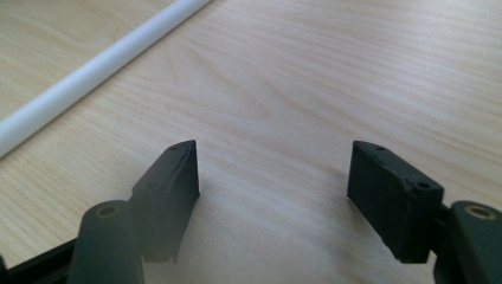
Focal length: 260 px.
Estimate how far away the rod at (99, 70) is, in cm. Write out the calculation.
Actual size ≈ 1.3 cm
Edge pixels: (91, 59), (105, 79)
Size in pixels = √((105 - 91)² + (79 - 59)²) = 24 px
Depth = focal length · actual size / size in pixels = 260 · 1.3 / 24 = 14.1 cm
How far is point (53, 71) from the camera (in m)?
0.147
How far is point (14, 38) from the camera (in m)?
0.162
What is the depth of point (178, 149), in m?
0.085
